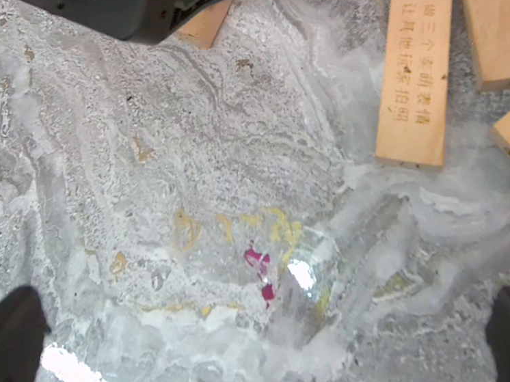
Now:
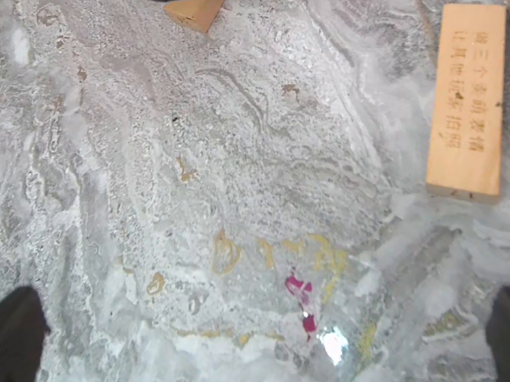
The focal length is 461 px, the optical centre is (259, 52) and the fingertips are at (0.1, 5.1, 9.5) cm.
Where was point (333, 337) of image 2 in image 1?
[290, 304]
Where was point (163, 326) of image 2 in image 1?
[128, 303]
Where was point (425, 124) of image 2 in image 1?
[376, 97]
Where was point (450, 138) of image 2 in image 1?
[398, 112]
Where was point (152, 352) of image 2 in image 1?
[118, 329]
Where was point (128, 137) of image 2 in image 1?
[82, 118]
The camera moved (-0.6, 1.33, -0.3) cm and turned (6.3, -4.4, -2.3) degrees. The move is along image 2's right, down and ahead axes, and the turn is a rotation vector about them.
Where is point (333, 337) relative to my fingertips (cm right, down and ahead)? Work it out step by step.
In image 1: (290, 304)
Lens distortion: small
Corrected for the turn = (290, 304) rotated by (-6.3, 4.4, 2.3) degrees = (317, 379)
Disparity in y = 379 − 337 = 42 px
Pixels from centre = 379 − 52 = 327 px
Depth = (focal length × move down − pixels from centre × move ahead) / disparity = (461 × 1.33 − 327 × (-0.3)) / 42 = (613.13 − (-98.1)) / 42 = 711.23 / 42 = 16.9 cm
Right of the camera ≈ 2.7 cm
Down from the camera ≈ 9.8 cm
Offset = (right, down, depth) − fingertips = (2.7, 9.8, 16.9) − (0.1, 5.1, 9.5) = (2.6, 4.7, 7.4) cm
Between the fingers? no
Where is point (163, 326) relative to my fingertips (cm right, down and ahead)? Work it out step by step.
In image 1: (128, 303)
Lens distortion: small
Corrected for the turn = (128, 303) rotated by (-6.3, 4.4, 2.3) degrees = (147, 362)
Disparity in y = 362 − 326 = 36 px
Pixels from centre = 362 − 52 = 310 px
Depth = (focal length × move down − pixels from centre × move ahead) / disparity = (461 × 1.33 − 310 × (-0.3)) / 36 = (613.13 − (-93)) / 36 = 706.13 / 36 = 19.6 cm
Right of the camera ≈ -4.1 cm
Down from the camera ≈ 10.9 cm
Offset = (right, down, depth) − fingertips = (-4.1, 10.9, 19.6) − (0.1, 5.1, 9.5) = (-4.2, 5.8, 10.1) cm
Between the fingers? no
